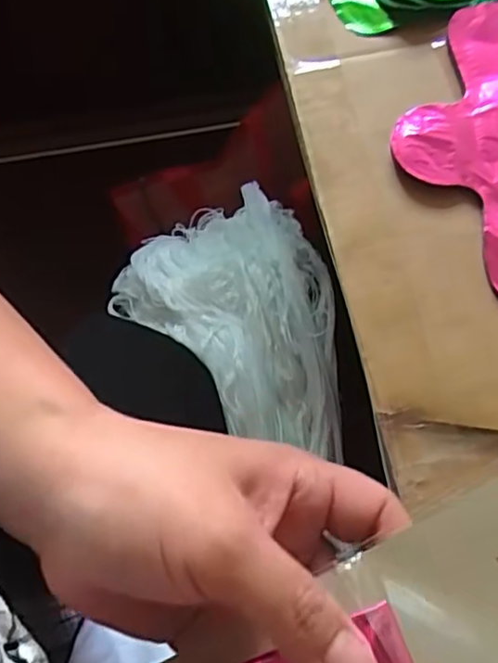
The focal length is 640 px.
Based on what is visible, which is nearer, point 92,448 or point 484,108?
point 92,448

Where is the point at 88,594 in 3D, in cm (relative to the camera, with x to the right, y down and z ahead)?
(-4.9, 8.0, 21.4)

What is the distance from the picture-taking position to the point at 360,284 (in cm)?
27.0

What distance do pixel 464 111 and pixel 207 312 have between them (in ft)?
0.76

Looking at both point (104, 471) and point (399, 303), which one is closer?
point (104, 471)

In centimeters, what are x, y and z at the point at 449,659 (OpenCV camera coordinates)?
(6.3, 10.1, 20.6)

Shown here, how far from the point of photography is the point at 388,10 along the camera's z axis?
31.8cm

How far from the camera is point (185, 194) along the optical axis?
74.6cm

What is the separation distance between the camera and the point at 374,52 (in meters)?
0.32

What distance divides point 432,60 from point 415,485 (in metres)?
0.20

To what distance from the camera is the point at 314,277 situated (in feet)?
1.64

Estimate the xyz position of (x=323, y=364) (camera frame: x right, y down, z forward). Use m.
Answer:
(0.055, 0.024, 0.478)

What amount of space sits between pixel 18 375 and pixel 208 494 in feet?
0.26

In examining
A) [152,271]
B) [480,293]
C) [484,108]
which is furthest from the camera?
[152,271]

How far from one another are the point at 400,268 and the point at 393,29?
0.464ft

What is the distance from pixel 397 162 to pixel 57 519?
0.20 meters

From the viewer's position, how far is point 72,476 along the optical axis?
0.20 meters

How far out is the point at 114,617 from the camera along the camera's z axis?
223mm

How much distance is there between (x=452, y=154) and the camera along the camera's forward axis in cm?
28.0

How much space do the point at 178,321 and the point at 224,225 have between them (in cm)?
12.2

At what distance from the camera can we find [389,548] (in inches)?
8.56

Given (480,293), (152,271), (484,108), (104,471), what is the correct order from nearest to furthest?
(104,471), (480,293), (484,108), (152,271)

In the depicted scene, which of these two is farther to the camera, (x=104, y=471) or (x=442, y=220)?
(x=442, y=220)
